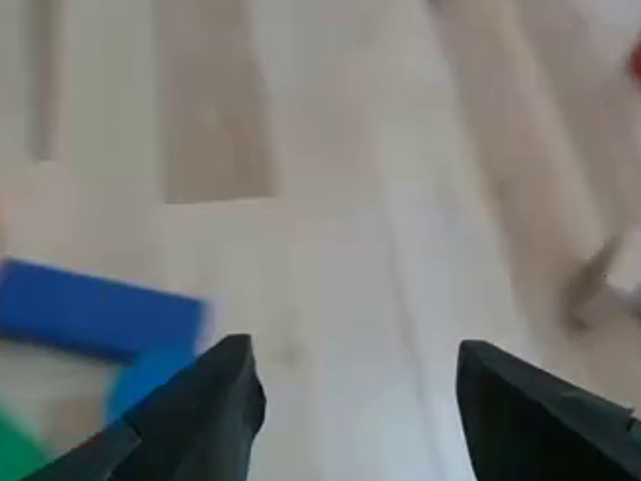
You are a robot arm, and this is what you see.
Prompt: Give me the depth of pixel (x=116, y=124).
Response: approx. 0.268 metres

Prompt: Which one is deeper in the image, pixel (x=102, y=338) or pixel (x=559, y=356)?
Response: pixel (x=559, y=356)

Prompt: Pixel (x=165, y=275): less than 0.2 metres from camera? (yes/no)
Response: no

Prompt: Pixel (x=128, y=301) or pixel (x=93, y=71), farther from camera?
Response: pixel (x=93, y=71)

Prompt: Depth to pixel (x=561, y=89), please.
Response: approx. 0.306 metres

